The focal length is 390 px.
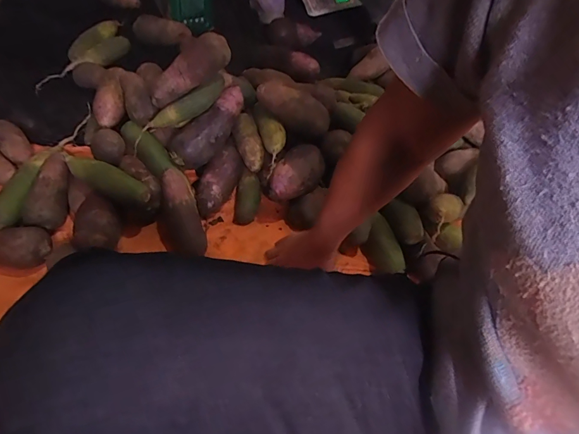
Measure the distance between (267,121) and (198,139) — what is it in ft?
0.50

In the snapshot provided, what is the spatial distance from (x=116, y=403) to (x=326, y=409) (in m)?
0.12

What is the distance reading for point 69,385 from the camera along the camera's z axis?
0.17 metres

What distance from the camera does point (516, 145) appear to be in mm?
198

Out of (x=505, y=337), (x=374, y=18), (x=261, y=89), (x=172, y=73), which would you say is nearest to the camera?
(x=505, y=337)

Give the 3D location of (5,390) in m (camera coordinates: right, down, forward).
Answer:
(-0.130, 0.079, 0.171)

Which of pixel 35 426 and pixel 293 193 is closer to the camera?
pixel 35 426

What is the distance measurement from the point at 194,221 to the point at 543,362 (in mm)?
588

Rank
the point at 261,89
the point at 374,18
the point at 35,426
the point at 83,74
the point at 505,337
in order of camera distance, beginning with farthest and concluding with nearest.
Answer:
1. the point at 374,18
2. the point at 83,74
3. the point at 261,89
4. the point at 505,337
5. the point at 35,426

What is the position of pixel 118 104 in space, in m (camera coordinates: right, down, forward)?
(-0.371, -0.243, 0.822)

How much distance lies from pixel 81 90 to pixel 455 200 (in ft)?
3.21

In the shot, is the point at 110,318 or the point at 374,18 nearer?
the point at 110,318

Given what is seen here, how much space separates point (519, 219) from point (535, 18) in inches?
3.79

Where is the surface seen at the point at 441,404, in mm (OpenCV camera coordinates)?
(97, 121, 261)

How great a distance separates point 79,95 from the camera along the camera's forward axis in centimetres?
104.3

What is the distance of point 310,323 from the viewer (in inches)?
9.59

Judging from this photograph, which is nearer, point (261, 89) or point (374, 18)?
point (261, 89)

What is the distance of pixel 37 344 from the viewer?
6.90 inches

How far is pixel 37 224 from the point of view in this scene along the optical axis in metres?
0.67

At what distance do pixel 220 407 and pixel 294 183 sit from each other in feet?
1.88

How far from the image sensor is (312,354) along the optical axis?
23.3cm

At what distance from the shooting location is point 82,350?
6.97 inches

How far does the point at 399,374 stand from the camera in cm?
26.8
